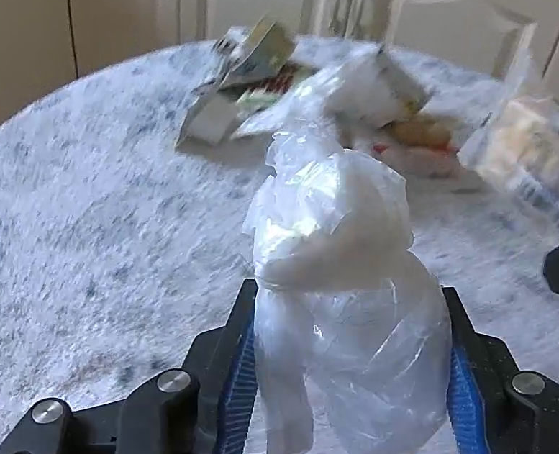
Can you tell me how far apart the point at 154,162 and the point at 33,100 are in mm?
1104

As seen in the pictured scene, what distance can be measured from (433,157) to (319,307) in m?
0.23

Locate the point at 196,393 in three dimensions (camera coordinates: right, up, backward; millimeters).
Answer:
(-16, -30, -80)

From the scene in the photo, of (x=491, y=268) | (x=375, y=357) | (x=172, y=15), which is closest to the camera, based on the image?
(x=375, y=357)

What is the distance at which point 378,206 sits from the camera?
96 mm

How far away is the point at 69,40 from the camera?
3.800 ft

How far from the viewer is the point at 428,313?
0.10 metres

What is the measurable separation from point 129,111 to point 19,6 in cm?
96.4

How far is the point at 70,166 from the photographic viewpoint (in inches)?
10.42

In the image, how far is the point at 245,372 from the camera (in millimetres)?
94

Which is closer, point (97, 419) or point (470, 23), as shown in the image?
point (97, 419)

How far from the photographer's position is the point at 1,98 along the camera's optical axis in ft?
3.35

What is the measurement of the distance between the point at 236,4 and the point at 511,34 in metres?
0.57

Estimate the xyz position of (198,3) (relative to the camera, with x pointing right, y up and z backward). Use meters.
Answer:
(-0.196, 0.493, -0.940)

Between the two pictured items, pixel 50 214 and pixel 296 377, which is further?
pixel 50 214

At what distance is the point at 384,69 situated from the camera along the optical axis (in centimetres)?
26.7

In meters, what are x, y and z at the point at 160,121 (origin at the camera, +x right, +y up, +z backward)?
(-0.083, 0.070, -0.302)

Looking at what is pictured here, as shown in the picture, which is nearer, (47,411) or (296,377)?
(47,411)

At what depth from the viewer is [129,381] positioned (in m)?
0.18

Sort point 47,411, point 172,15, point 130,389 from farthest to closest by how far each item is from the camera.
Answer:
point 172,15
point 130,389
point 47,411

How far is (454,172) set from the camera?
0.946ft

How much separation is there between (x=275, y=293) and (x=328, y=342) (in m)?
0.02

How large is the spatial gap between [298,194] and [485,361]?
5.4 centimetres
